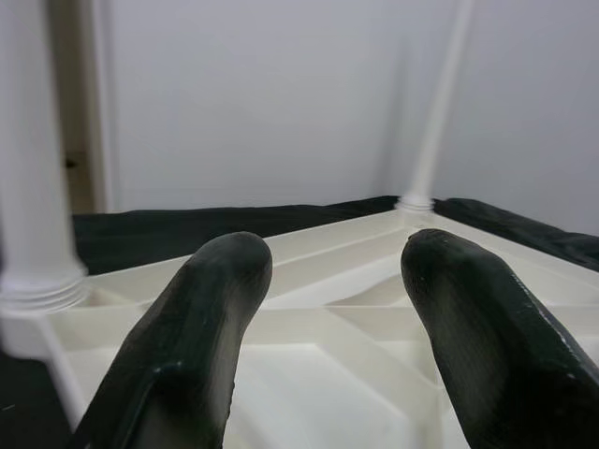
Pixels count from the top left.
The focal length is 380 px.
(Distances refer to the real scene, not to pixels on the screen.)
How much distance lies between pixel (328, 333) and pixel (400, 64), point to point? Roughly 50.4 cm in a straight line.
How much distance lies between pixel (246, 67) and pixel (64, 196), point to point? Roughly 32.6 cm in a straight line.
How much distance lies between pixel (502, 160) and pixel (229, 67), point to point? Roughly 61.4 cm in a straight line.
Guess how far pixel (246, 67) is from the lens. 51.2 cm, roughly.
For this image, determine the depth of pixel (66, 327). That's 23.0 cm.
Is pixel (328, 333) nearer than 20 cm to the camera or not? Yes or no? no
